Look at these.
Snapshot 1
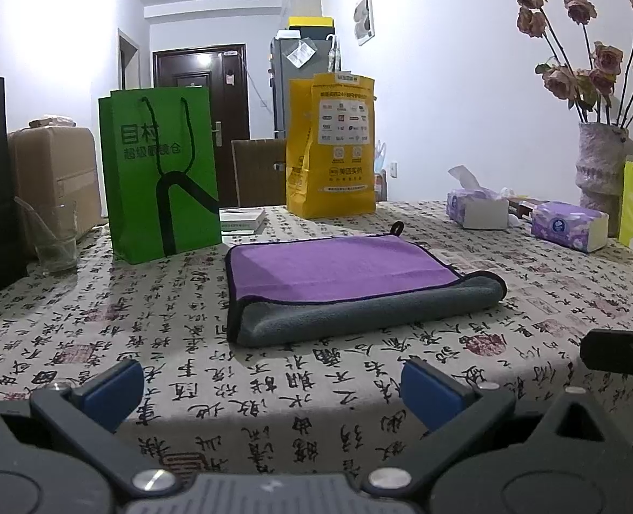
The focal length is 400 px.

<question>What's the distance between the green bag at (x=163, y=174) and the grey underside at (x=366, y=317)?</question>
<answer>About 401 millimetres.</answer>
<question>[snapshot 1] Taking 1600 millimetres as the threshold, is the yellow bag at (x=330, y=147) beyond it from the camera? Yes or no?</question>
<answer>no</answer>
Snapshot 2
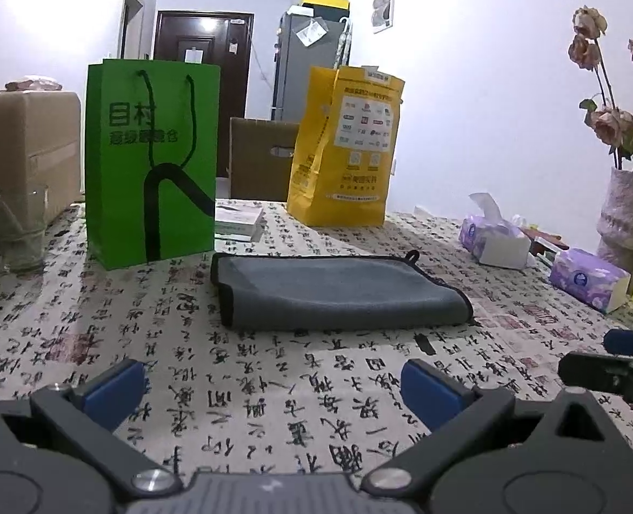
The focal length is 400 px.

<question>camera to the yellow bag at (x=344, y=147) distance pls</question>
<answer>Maybe 718 millimetres.</answer>
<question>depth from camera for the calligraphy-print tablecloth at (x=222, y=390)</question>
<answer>About 306 millimetres from the camera.</answer>
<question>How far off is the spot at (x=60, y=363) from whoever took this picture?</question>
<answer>Somewhere near 289 millimetres.</answer>
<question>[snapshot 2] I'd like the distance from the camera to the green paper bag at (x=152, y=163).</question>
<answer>472 millimetres or so.</answer>
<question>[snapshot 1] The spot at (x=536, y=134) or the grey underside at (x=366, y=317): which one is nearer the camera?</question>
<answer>The grey underside at (x=366, y=317) is the nearer one.</answer>
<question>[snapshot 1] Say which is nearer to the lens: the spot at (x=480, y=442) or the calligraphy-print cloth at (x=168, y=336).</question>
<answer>the spot at (x=480, y=442)</answer>
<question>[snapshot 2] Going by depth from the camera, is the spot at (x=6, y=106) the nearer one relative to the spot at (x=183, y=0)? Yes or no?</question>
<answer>yes</answer>
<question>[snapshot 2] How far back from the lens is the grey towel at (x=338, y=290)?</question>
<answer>483 millimetres or so.</answer>
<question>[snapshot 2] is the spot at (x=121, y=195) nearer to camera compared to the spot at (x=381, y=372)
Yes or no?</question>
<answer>no</answer>
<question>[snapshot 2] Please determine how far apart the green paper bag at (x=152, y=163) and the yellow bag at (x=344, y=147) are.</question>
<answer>About 366 millimetres, straight-line.</answer>
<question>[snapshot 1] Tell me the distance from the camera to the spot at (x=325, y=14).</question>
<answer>I'd estimate 3484 millimetres.</answer>
